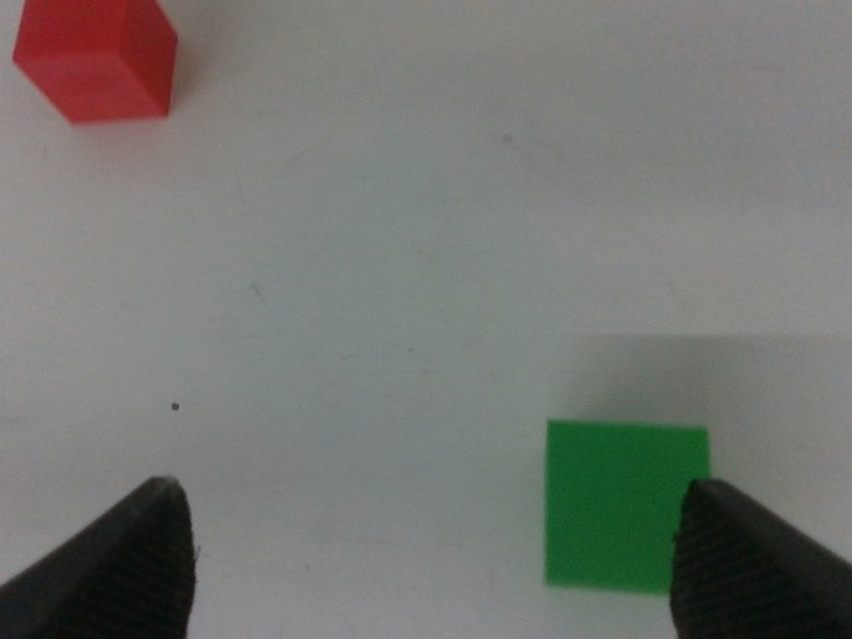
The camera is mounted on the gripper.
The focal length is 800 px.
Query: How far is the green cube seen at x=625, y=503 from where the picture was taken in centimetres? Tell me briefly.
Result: 25.5 centimetres from the camera.
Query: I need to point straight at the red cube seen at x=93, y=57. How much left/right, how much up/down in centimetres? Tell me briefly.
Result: Just 13.5 centimetres to the left and 5.6 centimetres up.
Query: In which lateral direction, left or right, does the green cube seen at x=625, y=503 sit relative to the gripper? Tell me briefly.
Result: My answer: right.
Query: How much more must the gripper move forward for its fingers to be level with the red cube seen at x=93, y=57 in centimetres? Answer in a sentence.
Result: It's 25.8 centimetres.
